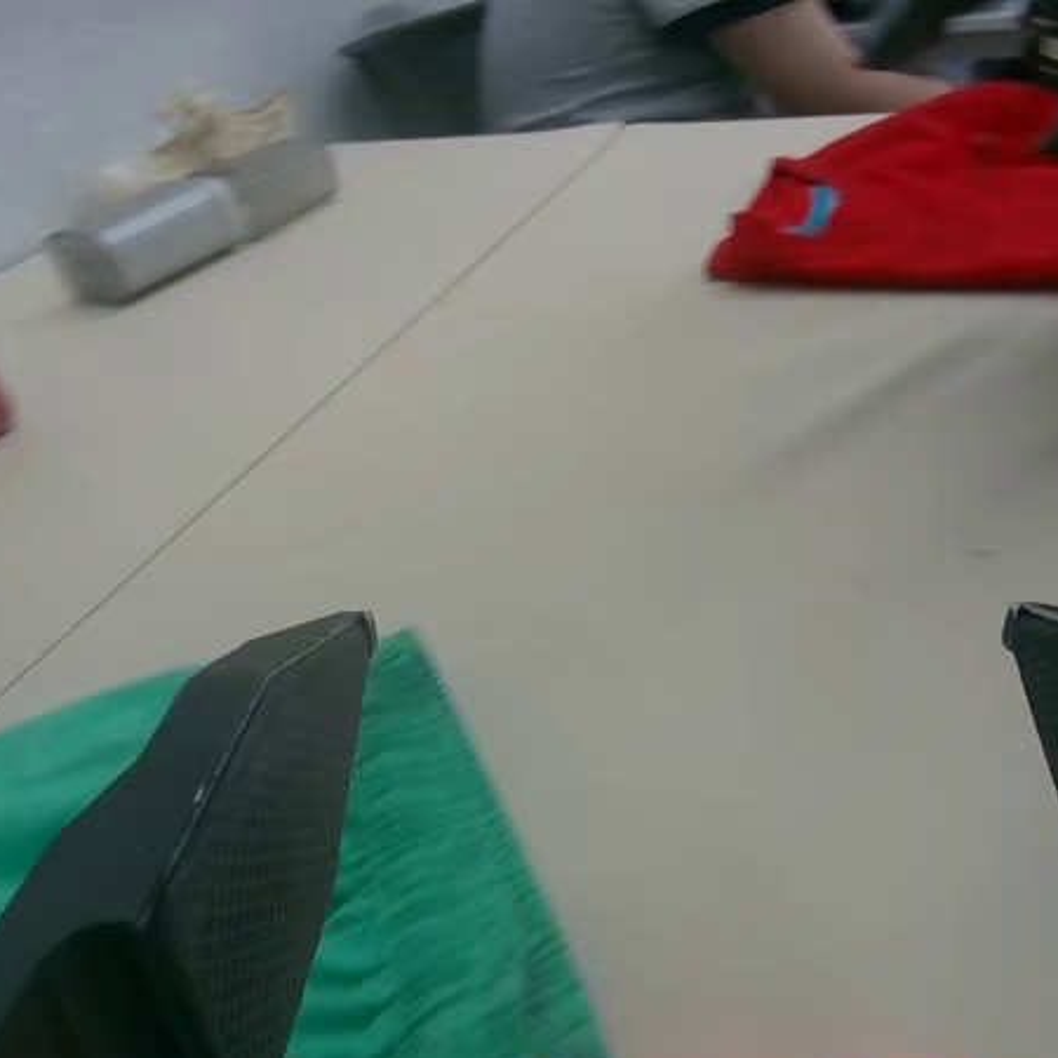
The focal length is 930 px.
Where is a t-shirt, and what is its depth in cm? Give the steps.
Pixel: (565, 59)
Edge pixels: (483, 64), (730, 64)
Size in the image = 730 - 483 = 247 px
True size ≈ 26.8 cm
Depth = focal length · true size / size in the image = 930 · 26.8 / 247 = 100.9 cm
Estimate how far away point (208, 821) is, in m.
0.061
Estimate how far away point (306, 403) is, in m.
0.445
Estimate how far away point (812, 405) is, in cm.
37.0
